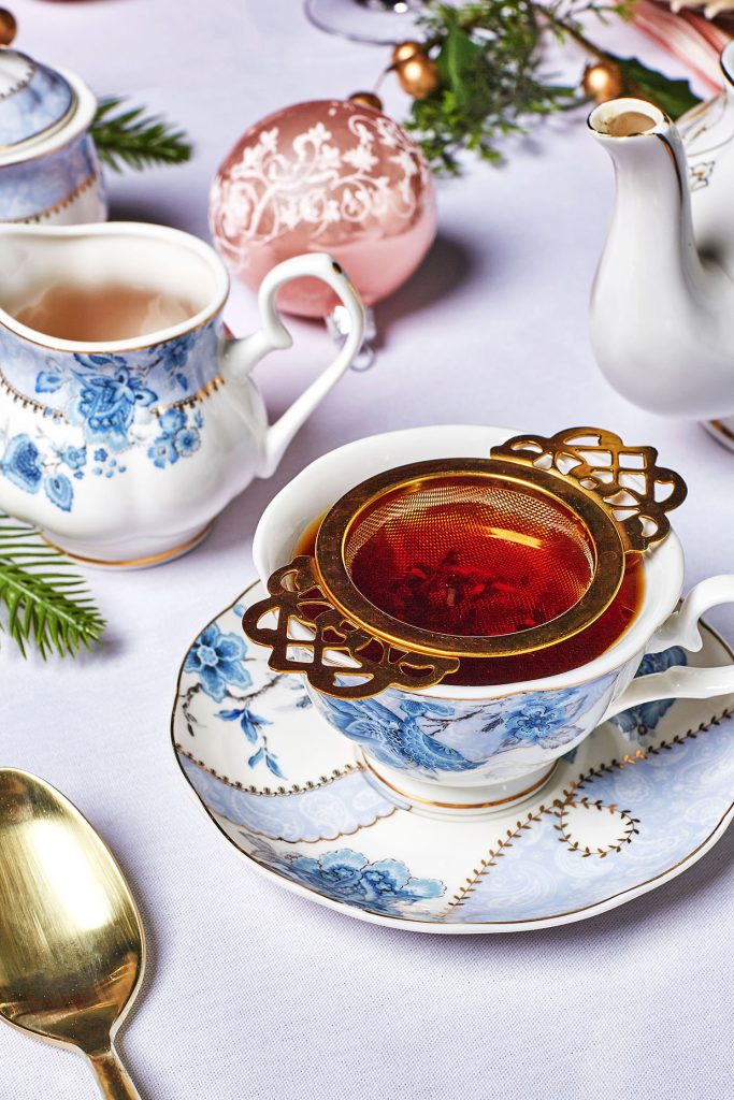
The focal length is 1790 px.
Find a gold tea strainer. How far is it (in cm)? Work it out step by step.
Position in the image: (464, 560)
Edge pixels: (260, 642), (676, 474)
Size in pixels = √((676 - 260)² + (642 - 474)²) = 449 px
Physical size ≈ 11.0 cm
Distance from the camera = focal length · physical size / size in pixels = 1790 · 11.0 / 449 = 43.9 cm
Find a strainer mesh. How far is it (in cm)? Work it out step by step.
Position in the image: (469, 554)
Edge pixels: (343, 548), (594, 561)
Size in pixels = √((594 - 343)² + (561 - 548)²) = 251 px
Physical size ≈ 6.2 cm
Distance from the camera = focal length · physical size / size in pixels = 1790 · 6.2 / 251 = 44.2 cm
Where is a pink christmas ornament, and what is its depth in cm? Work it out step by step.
Position in the image: (324, 200)
Edge pixels: (212, 200), (433, 200)
Size in pixels = 433 - 212 = 221 px
Physical size ≈ 7.5 cm
Distance from the camera = focal length · physical size / size in pixels = 1790 · 7.5 / 221 = 60.7 cm
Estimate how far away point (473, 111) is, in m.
0.74
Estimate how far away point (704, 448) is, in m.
0.57
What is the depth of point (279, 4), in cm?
87.7
